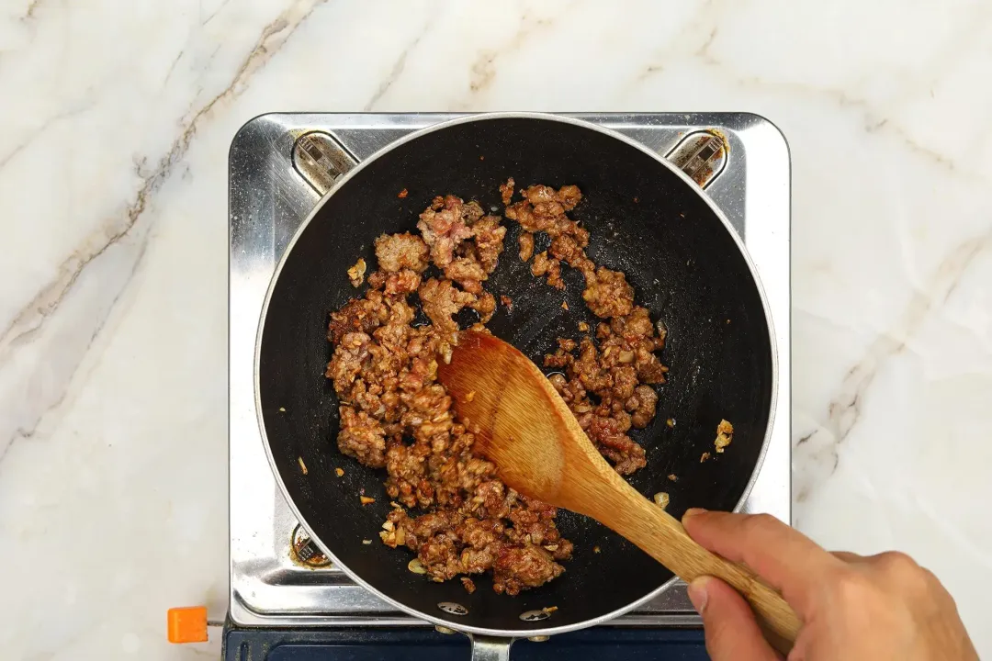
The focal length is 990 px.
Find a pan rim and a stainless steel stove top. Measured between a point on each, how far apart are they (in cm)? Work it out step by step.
Pan rim: at (299, 234), depth ≈ 48.2 cm
Stainless steel stove top: at (280, 208), depth ≈ 54.7 cm
Difference across the image ≈ 3.1 cm
Depth difference = 54.7 − 48.2 = 6.5 cm
Straight-line distance = √(difference across the image² + depth difference²) = √(3.1² + 6.5²) = 7.2 cm
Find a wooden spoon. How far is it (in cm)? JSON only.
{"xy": [580, 468], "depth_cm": 49.0}
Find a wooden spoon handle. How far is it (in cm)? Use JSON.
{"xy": [696, 560], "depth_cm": 44.8}
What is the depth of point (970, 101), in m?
0.61
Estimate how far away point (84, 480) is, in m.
0.60
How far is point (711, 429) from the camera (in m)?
0.54
